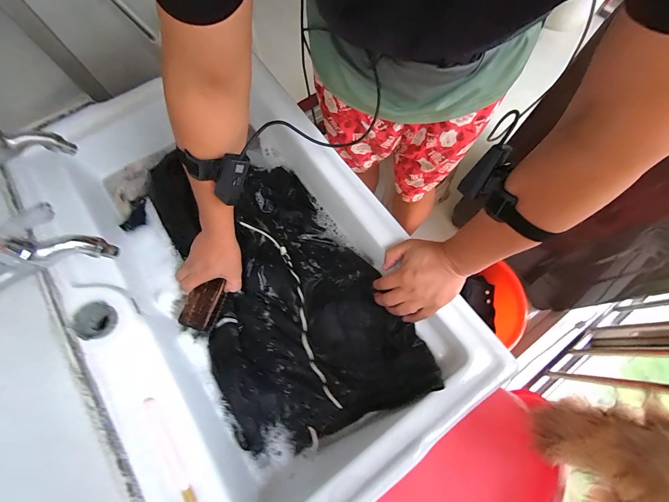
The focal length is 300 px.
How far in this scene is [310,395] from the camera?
0.495 meters

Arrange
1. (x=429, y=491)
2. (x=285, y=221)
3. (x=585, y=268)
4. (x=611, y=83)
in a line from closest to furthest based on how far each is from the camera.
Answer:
(x=611, y=83)
(x=429, y=491)
(x=285, y=221)
(x=585, y=268)

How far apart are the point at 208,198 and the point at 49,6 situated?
25.39 inches

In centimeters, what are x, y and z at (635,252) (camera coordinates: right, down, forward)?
(106.9, 0.6, 105.0)

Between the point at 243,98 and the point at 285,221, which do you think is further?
the point at 285,221

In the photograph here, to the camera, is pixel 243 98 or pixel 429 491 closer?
pixel 243 98

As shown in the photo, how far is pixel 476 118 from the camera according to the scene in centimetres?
56.1

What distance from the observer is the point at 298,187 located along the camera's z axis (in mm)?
618

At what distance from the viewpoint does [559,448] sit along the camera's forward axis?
0.397 m

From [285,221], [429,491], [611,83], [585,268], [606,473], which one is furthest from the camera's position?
[585,268]

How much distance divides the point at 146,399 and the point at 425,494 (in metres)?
0.432

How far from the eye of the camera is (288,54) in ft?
1.909

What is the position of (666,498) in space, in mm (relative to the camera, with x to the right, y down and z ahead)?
(302, 226, 269)

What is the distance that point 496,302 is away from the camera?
94.1 centimetres

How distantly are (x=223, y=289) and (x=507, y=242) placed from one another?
46.2 cm

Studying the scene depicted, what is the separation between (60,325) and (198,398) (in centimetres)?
22.4

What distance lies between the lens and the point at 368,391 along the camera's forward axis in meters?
0.475

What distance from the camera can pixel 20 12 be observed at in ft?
1.888

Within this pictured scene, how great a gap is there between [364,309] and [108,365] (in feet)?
1.270

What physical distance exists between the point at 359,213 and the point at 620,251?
112.5 centimetres

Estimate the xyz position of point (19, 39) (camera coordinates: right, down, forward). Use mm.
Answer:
(-737, -495, 692)

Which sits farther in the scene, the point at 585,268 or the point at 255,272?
the point at 585,268

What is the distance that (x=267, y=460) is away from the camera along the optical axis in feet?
1.536
